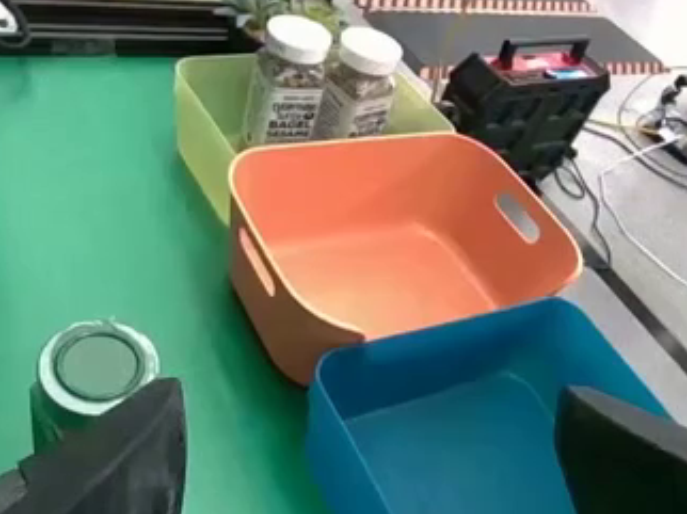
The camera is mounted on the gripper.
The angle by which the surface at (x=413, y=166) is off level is 82 deg.
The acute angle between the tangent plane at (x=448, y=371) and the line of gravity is 6 deg.
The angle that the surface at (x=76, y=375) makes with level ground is 6 deg.
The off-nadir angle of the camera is 49 deg.
